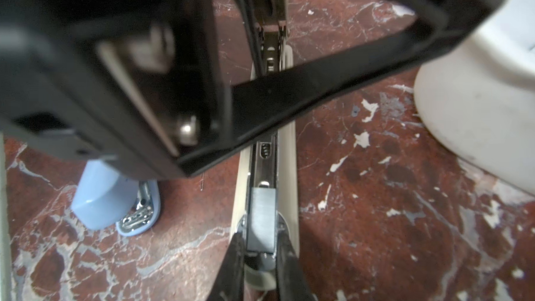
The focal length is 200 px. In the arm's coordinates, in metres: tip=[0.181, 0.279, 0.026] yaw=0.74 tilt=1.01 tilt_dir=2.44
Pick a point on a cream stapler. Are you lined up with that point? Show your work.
Cream stapler: pixel (289, 180)
Going straight down, the gripper lands at: (255, 242)
Offset right in the image ~ 0.018 m
Offset up in the image ~ 0.030 m
Image right, in the arm's axes = (cos(yaw), sin(yaw)) = (cos(0.74), sin(0.74)) = (0.738, 0.674)
Image up, in the arm's axes = (-sin(yaw), cos(yaw)) = (-0.674, 0.738)
Move = offset right * image right + offset up * image up = 0.018 * (0.738, 0.674) + 0.030 * (-0.674, 0.738) = (-0.007, 0.034) m
New position = tip + move = (0.181, 0.279) + (-0.007, 0.034) = (0.174, 0.313) m
Length of the move = sqrt((-0.007)**2 + 0.034**2) = 0.035 m
Lined up (within 0.02 m)? 0.035 >= 0.02, so no
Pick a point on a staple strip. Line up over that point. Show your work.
Staple strip: pixel (260, 216)
Going straight down, the gripper lands at: (255, 242)
Offset right in the image ~ 0.004 m
Offset up in the image ~ 0.009 m
Image right, in the arm's axes = (cos(yaw), sin(yaw)) = (cos(0.74), sin(0.74)) = (0.738, 0.674)
Image up, in the arm's axes = (-sin(yaw), cos(yaw)) = (-0.674, 0.738)
Move = offset right * image right + offset up * image up = 0.004 * (0.738, 0.674) + 0.009 * (-0.674, 0.738) = (-0.003, 0.009) m
New position = tip + move = (0.181, 0.279) + (-0.003, 0.009) = (0.178, 0.288) m
Length of the move = sqrt((-0.003)**2 + 0.009**2) = 0.009 m
Lined up already (within 0.02 m)? 0.009 < 0.02, so yes
